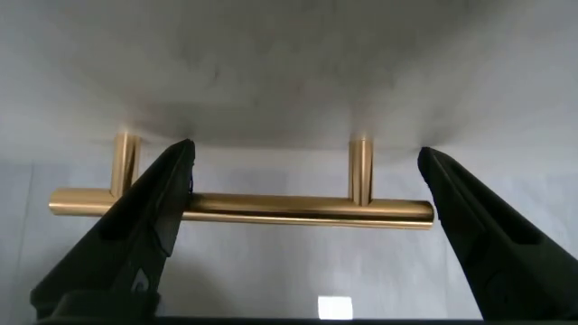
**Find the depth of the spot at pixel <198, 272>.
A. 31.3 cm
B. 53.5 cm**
B

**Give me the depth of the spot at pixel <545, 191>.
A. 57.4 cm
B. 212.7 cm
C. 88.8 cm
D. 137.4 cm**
A

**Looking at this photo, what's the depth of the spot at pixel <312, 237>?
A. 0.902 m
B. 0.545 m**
B

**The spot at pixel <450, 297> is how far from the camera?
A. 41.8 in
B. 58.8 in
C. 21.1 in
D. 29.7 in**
C

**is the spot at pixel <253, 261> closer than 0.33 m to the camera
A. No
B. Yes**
A

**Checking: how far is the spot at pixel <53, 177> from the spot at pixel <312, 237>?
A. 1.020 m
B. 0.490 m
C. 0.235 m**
B

